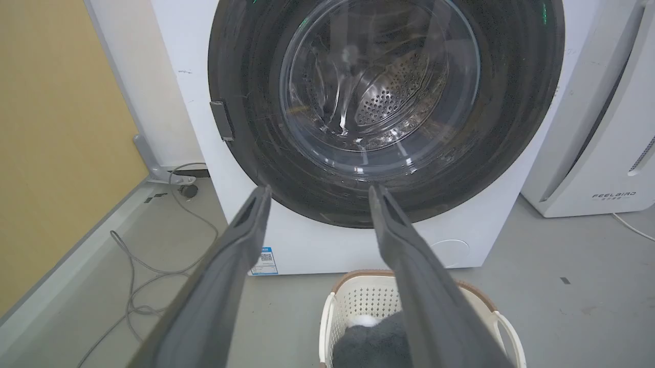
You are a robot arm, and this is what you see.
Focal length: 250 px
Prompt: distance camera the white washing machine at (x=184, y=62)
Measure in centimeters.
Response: The camera is 35.9 centimeters from the white washing machine at (x=184, y=62).

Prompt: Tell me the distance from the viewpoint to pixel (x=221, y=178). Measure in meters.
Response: It's roughly 0.473 meters from the lens.

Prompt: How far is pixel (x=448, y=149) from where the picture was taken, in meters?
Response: It's 0.423 meters away.

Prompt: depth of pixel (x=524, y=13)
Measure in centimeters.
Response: Around 29.2 centimeters.

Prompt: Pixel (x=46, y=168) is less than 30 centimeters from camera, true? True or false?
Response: false

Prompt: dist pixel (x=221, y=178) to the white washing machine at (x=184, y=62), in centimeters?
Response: It's about 20.6 centimeters.

